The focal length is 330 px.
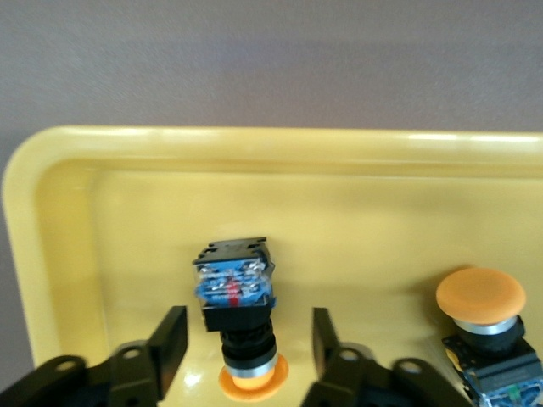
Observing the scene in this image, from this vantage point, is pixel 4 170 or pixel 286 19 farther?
pixel 4 170

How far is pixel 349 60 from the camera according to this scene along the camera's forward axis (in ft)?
0.525

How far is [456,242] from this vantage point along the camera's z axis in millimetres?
181

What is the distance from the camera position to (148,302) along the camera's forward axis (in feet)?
0.633

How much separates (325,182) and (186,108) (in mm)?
81

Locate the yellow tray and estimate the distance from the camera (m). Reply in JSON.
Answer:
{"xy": [339, 194], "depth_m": 0.175}

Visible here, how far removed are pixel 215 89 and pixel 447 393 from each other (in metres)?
0.155

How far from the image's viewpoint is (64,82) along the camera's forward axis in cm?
16.5

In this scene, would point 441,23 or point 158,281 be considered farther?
point 158,281

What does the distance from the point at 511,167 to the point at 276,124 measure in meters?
0.112

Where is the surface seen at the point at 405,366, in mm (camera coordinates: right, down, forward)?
(42, 52, 104)

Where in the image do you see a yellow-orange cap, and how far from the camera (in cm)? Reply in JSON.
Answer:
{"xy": [254, 387], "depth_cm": 16.9}

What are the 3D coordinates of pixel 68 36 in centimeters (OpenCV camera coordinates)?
(-10.1, -8.3, 16.0)

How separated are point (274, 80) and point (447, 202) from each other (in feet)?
0.366

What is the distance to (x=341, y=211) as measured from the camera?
0.583 feet

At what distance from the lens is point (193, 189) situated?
0.176 metres

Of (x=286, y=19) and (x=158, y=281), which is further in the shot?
(x=158, y=281)

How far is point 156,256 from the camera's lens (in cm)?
18.6

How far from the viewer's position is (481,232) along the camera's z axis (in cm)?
17.9
